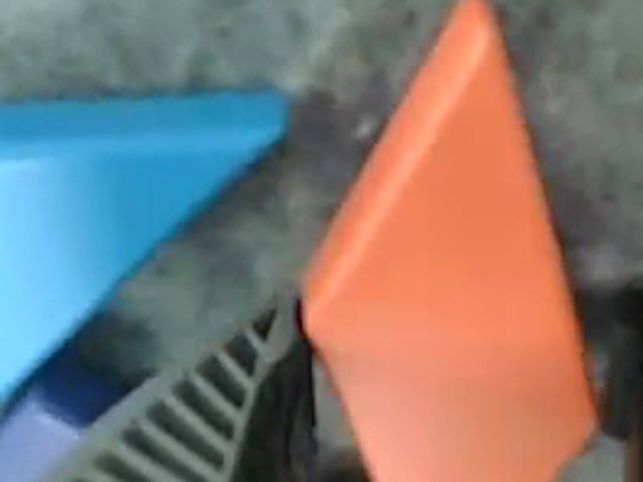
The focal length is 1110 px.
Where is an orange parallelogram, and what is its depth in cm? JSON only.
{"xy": [442, 327], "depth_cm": 10.6}
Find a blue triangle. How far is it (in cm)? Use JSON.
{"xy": [30, 205], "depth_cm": 9.7}
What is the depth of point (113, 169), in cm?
9.6
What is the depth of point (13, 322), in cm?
10.3
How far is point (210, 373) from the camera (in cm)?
10.4
